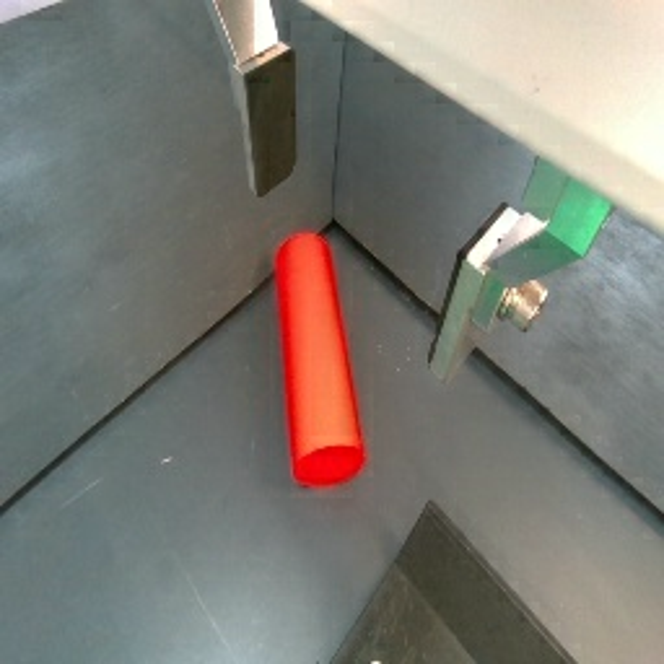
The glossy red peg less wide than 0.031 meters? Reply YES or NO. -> NO
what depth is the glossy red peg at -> 0.284 meters
